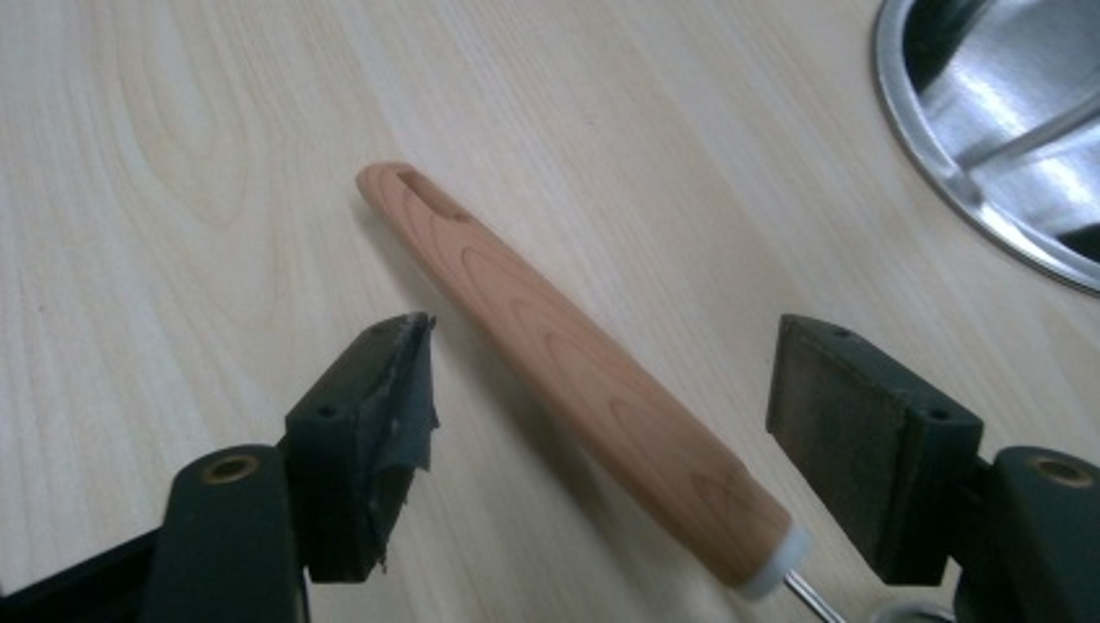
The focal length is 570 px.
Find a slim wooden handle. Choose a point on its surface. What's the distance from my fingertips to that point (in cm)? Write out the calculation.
Where the fingertips would meet: pixel (593, 344), depth ≈ 11.2 cm
Slim wooden handle: pixel (657, 450), depth ≈ 10.1 cm
Ahead = object depth - fingertip depth = 10.1 - 11.2 = -1.1 cm
Right of the fingertips ≈ 1.1 cm
Down from the fingertips ≈ 1.8 cm
Total distance = √(ahead² + right² + down²) = √((-1.1)² + 1.1² + 1.8²) = 2.4 cm
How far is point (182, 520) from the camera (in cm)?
5.5
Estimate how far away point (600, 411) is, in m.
0.104
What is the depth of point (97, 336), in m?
0.126
